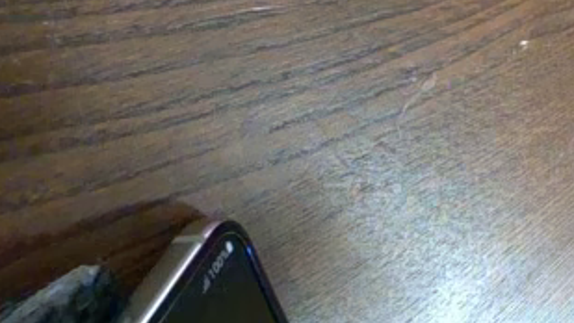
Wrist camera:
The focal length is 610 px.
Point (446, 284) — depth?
17.4 centimeters
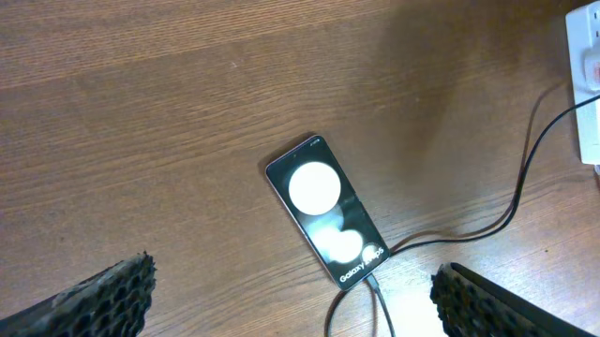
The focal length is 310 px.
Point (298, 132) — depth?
31.9 centimeters
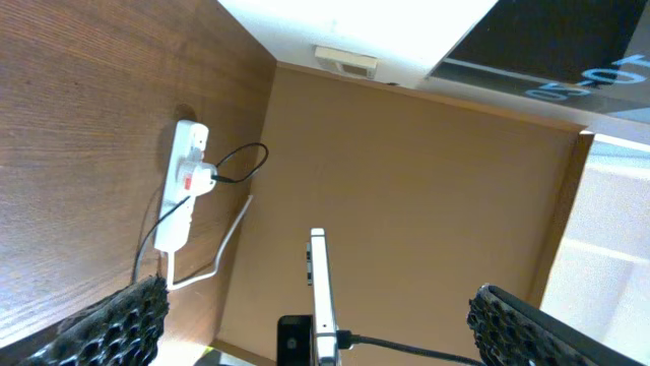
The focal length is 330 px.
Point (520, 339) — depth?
7.8 centimeters
